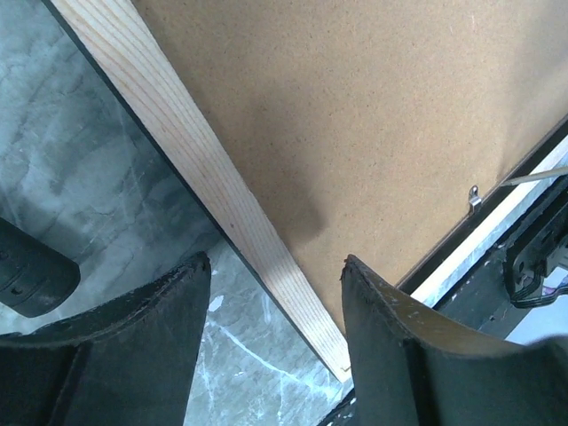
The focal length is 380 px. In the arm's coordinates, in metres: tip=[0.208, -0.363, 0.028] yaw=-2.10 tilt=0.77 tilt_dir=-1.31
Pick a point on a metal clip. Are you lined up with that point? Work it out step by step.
Metal clip: at (475, 200)
Spot straight below the gripper: (274, 260)
Gap right in the picture ≈ 0.140 m
Gap up in the picture ≈ -0.002 m
Picture right, in the arm's axes = (cos(yaw), sin(yaw)) = (cos(-2.10), sin(-2.10)) = (-0.505, -0.863)
Picture up, in the arm's axes = (-sin(yaw), cos(yaw)) = (0.863, -0.505)
Move = gap right × picture right + gap up × picture up = 0.140 × (-0.505, -0.863) + (-0.002) × (0.863, -0.505) = (-0.072, -0.120) m
Target = tip + move = (0.208, -0.363) + (-0.072, -0.120) = (0.136, -0.483) m
Distance to move = √((-0.072)² + (-0.120)²) = 0.140 m
Lined up (within 0.02 m)? 0.140 ≥ 0.02, so no
